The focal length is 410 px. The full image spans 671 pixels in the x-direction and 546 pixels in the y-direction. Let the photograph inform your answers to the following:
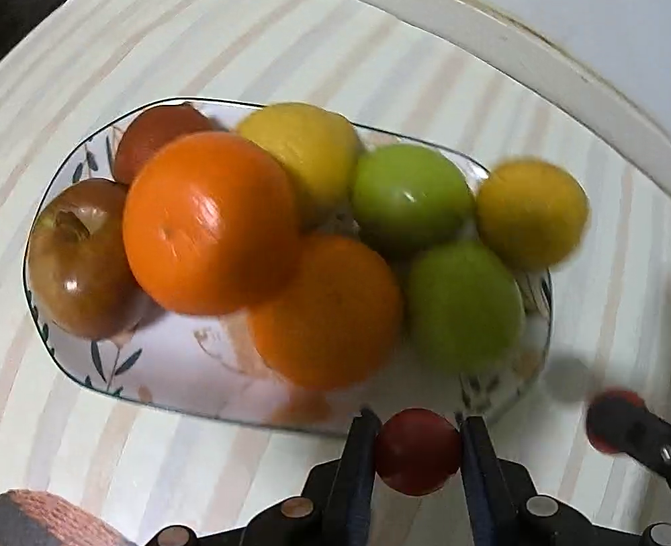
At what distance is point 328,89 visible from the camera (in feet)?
0.85

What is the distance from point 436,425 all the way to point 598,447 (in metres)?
0.09

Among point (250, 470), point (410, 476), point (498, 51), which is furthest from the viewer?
point (498, 51)

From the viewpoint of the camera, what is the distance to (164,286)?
12.5 centimetres

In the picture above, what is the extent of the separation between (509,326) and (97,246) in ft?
0.56

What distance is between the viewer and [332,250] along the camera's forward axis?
0.522 feet

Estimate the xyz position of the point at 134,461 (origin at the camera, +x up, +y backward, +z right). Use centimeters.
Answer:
(-8.6, -17.0, -10.3)

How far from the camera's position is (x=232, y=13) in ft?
0.90

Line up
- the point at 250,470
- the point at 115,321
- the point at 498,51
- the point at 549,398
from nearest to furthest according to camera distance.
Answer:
1. the point at 115,321
2. the point at 250,470
3. the point at 549,398
4. the point at 498,51

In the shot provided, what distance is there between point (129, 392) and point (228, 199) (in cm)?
9.7

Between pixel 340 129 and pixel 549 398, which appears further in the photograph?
pixel 549 398

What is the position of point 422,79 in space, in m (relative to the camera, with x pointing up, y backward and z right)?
(0.144, -0.275, 0.058)

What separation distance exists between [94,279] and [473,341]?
0.499ft

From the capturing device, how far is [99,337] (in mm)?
155

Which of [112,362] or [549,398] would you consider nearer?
[112,362]

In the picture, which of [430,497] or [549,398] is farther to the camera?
[549,398]

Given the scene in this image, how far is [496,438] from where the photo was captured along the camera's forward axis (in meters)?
0.20

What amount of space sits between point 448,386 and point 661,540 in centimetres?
14.4

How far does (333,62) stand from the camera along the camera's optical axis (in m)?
0.27

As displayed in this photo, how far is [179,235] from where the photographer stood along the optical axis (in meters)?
0.12

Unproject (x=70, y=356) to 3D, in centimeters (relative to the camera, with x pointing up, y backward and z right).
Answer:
(-3.3, -15.9, -12.4)

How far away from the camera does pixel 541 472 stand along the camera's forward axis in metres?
0.19

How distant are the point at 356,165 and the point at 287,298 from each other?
73 millimetres
